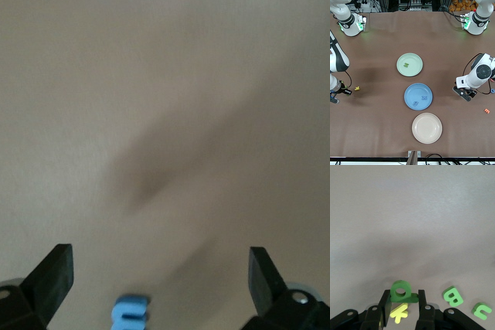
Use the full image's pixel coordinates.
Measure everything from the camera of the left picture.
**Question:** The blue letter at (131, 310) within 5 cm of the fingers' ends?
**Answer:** no

